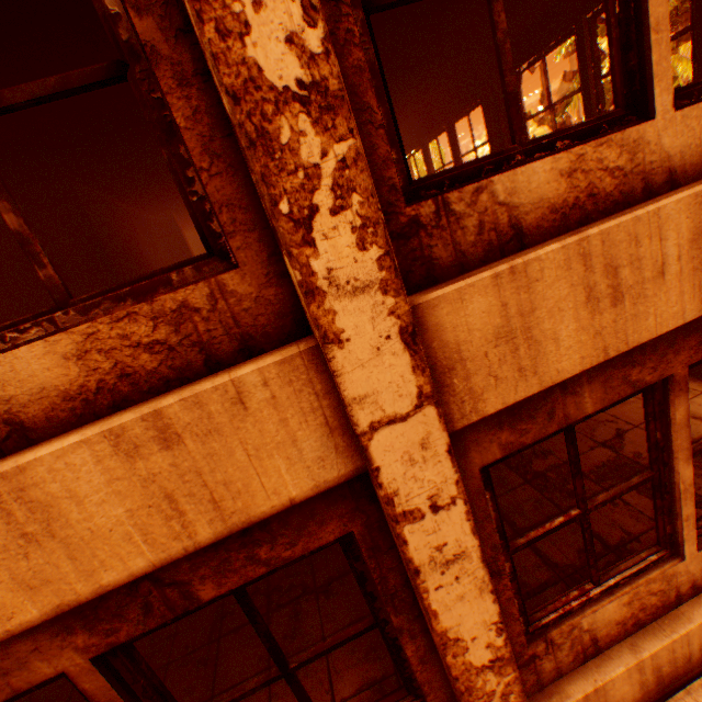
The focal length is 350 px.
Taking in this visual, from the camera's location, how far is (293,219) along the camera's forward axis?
1.26 meters

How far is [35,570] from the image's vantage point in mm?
1398

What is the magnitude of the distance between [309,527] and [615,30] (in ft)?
9.33

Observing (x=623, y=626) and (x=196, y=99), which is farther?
(x=623, y=626)

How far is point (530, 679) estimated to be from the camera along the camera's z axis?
2508 millimetres

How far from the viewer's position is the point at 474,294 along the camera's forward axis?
157 cm

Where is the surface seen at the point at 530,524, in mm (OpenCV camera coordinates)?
(1923, 1864, 3764)

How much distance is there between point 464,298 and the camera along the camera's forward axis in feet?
5.14

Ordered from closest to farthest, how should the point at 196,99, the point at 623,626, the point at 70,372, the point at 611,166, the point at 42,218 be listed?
1. the point at 196,99
2. the point at 70,372
3. the point at 611,166
4. the point at 623,626
5. the point at 42,218

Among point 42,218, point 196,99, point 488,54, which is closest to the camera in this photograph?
point 196,99

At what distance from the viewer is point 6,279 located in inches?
221

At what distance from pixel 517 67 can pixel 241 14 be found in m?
6.73

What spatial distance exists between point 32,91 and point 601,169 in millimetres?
2404

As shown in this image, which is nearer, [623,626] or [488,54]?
[623,626]

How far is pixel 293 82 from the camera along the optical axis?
117 cm

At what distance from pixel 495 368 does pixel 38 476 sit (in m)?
1.94

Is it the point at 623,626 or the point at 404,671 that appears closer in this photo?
the point at 404,671

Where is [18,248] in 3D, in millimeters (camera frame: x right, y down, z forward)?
(-5265, -1622, 5551)

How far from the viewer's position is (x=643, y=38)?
165 cm

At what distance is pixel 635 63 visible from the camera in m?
1.71

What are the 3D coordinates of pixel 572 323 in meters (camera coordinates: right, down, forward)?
(1.09, -0.14, 1.73)

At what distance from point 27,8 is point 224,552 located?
13.0ft

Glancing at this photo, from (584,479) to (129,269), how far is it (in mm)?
7757
